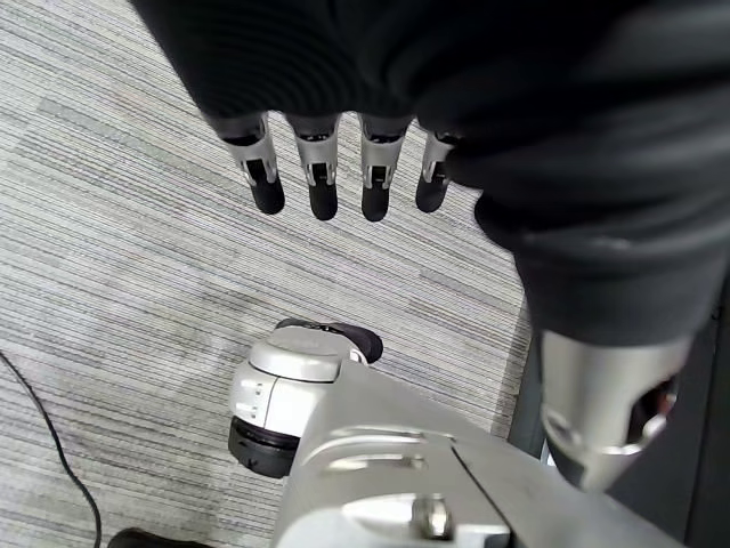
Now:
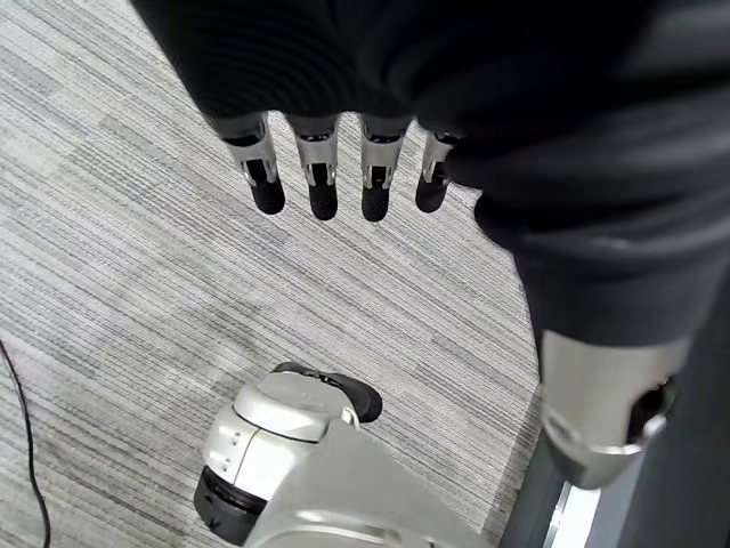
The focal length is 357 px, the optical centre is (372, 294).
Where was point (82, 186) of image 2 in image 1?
[37, 179]
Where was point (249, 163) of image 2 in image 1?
on the gripper
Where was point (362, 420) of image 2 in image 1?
[367, 360]
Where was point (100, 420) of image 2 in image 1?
[119, 405]
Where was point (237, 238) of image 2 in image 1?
[210, 205]
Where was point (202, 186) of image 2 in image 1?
[161, 158]
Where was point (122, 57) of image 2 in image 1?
[44, 33]
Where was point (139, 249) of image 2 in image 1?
[113, 234]
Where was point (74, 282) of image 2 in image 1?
[56, 279]
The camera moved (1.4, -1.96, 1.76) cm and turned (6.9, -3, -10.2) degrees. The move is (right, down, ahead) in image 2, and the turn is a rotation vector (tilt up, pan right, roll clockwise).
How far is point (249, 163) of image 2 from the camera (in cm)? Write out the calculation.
In image 1: it moves with the camera, so can't triangulate
Estimated depth ≈ 14.5 cm
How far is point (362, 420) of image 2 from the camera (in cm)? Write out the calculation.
In image 1: (367, 360)
Lens distortion: small
Without the rotation = (367, 360) rotated by (-6.9, 3, 10.2) degrees = (370, 405)
Parallax in y = 405 − 420 = -15 px
Pixels from centre = 405 − 294 = 111 px
Depth = (focal length × move down − pixels from centre × move ahead) ÷ parallax = (357 × (-1.96) − 111 × 1.76) ÷ (-15) = (-699.72 − 195.36) ÷ (-15) = -895.08 ÷ (-15) = 59.7 cm
